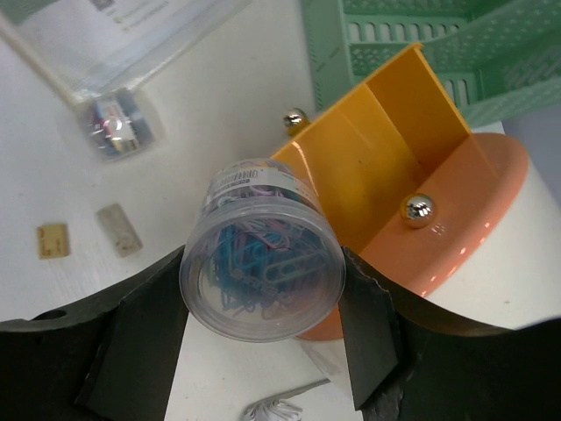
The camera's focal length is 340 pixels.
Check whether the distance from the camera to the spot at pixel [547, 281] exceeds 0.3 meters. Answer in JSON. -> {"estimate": false}
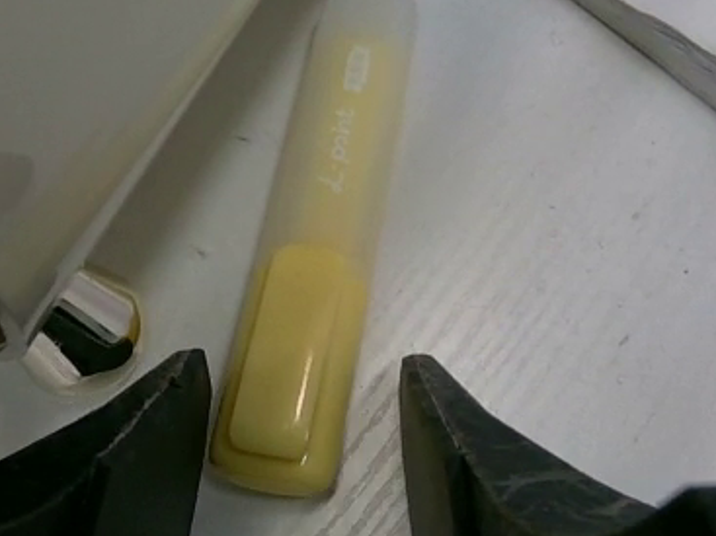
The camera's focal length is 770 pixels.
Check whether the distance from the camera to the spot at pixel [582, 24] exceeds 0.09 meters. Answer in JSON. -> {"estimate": true}
